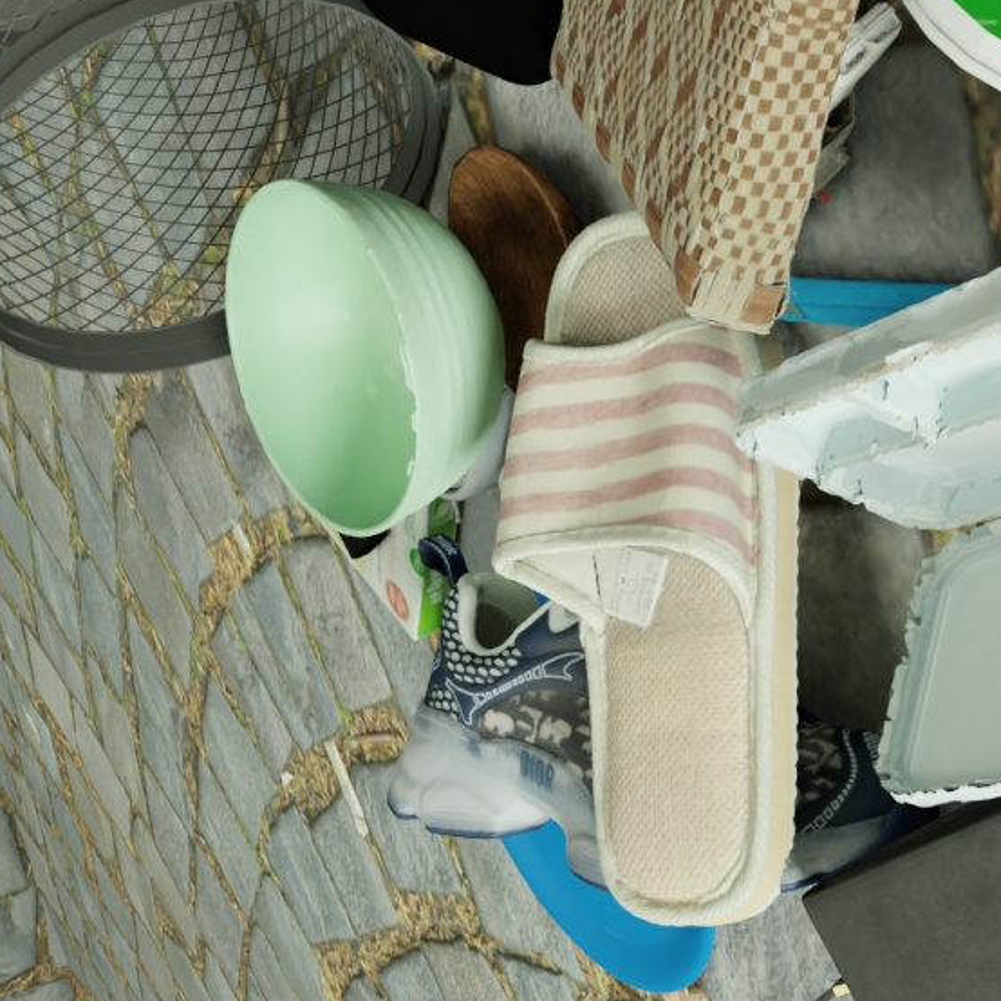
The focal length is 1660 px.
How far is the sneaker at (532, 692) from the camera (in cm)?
67.9
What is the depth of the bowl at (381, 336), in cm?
70.8
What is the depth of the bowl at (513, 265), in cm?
70.1
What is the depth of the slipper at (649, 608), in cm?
59.6
